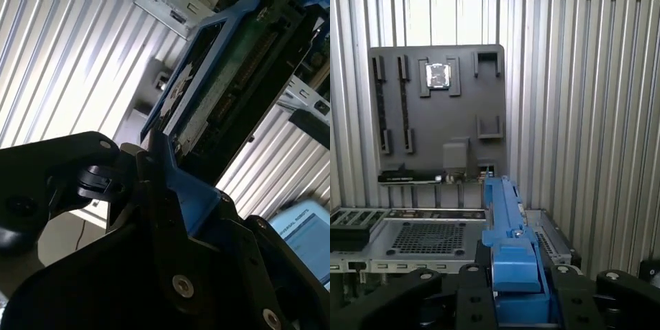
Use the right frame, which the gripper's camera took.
Of the spot at (508,308) and the disk seen at (507,203), the one sitting further away is the disk seen at (507,203).
Looking through the camera, the spot at (590,171) is about forty-nine centimetres away.
The straight-line distance between the disk seen at (507,203) and the spot at (590,171) is thirty-four centimetres.
As for the spot at (499,277) and the spot at (544,232), the farther away is the spot at (544,232).
From the camera's viewpoint, the farther of the spot at (403,292) and the spot at (484,140) is the spot at (484,140).
The actual distance between the spot at (484,140) and the spot at (508,308) is close to thirty-six centimetres.
The camera depth at the spot at (523,32) is forty-four centimetres.
From the spot at (403,292) to the spot at (499,277) it is four centimetres.
